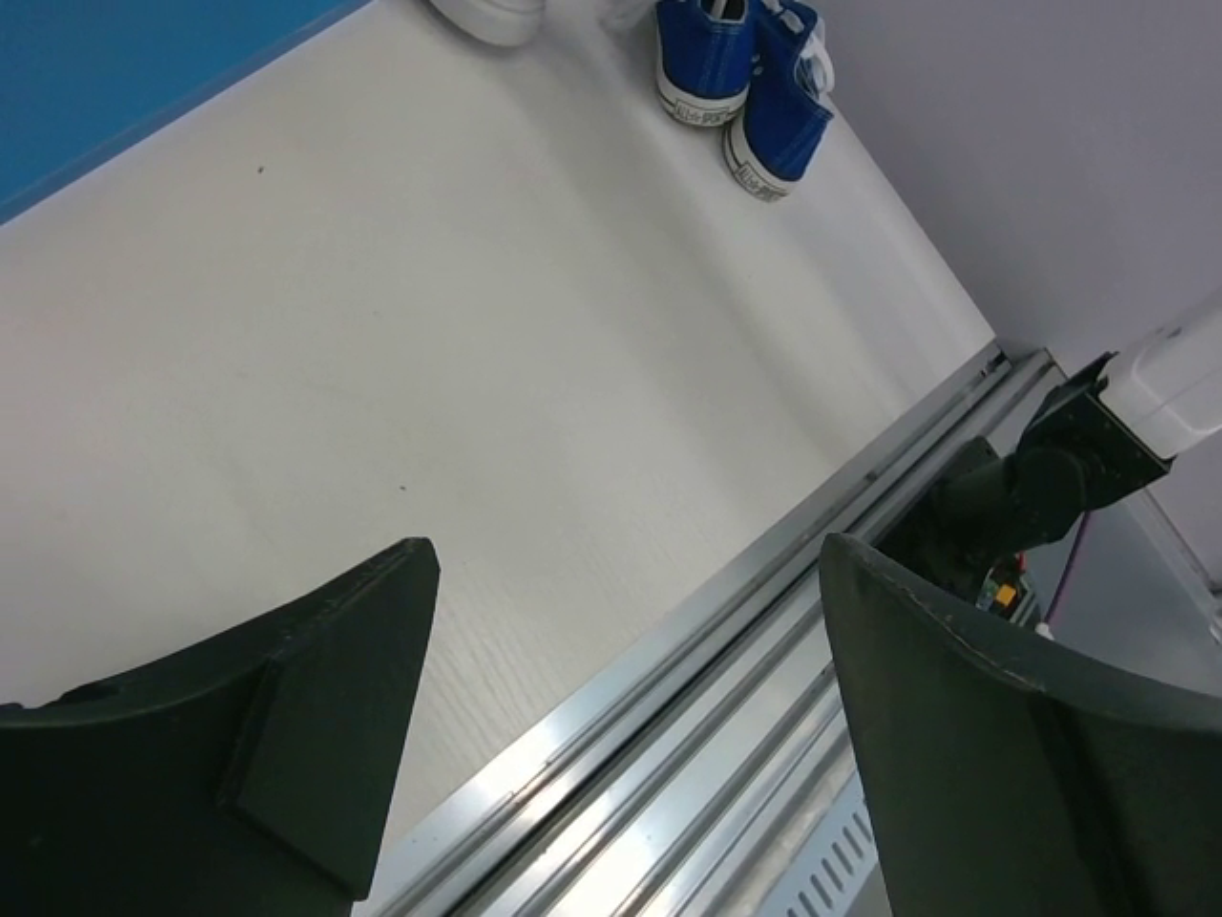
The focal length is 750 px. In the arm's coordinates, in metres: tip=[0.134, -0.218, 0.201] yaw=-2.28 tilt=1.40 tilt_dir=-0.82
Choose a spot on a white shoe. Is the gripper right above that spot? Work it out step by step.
White shoe: at (493, 29)
Spot straight below the gripper: (384, 708)
Gap right in the picture: about -0.003 m
Gap up in the picture: about 0.406 m
Picture right, in the arm's axes = (cos(yaw), sin(yaw)) = (cos(-2.28), sin(-2.28)) = (-0.651, -0.759)
Picture up, in the arm's axes = (-sin(yaw), cos(yaw)) = (0.759, -0.651)
Move = gap right * picture right + gap up * picture up = -0.003 * (-0.651, -0.759) + 0.406 * (0.759, -0.651) = (0.310, -0.262) m
Target = tip + move = (0.134, -0.218) + (0.310, -0.262) = (0.444, -0.480) m
Distance to move = sqrt(0.310^2 + (-0.262)^2) = 0.406 m
Lined up (within 0.02 m)? 0.406 >= 0.02, so no
